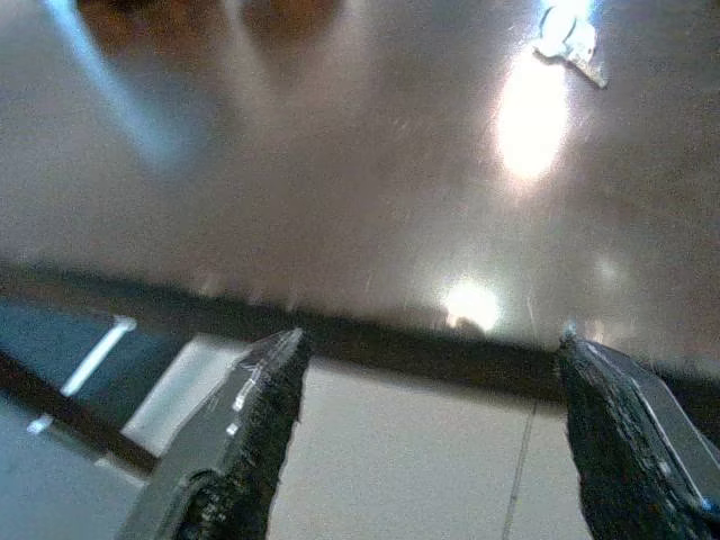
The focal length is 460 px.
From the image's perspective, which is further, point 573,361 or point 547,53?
point 547,53

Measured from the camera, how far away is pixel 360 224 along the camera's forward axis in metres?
0.160

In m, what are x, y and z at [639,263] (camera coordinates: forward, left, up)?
(0.133, -0.081, 0.001)

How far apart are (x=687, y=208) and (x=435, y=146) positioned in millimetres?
87

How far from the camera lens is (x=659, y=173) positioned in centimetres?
15.4

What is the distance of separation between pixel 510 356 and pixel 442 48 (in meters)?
0.168

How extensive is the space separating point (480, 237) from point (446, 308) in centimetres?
2.9

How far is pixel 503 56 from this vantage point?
0.217 meters

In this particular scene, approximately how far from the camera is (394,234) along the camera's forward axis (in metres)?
0.155

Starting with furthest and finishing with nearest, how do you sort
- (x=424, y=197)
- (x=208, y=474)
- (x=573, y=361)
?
(x=424, y=197)
(x=573, y=361)
(x=208, y=474)

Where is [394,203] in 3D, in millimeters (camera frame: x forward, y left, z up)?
(164, -11, 23)

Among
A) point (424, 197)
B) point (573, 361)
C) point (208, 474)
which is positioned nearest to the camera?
point (208, 474)

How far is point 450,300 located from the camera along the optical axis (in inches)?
5.34

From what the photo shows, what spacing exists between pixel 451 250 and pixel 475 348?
3.2cm

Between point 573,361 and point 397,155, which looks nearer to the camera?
point 573,361

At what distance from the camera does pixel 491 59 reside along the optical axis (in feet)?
0.710

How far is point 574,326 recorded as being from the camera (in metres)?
0.124

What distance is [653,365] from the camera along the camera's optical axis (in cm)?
11.4

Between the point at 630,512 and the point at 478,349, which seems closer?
the point at 630,512

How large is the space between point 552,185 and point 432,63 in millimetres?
100

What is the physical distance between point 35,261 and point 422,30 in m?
0.217

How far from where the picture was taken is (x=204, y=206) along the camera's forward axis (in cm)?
18.0

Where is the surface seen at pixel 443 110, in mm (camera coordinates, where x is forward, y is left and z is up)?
(194, -34, 67)
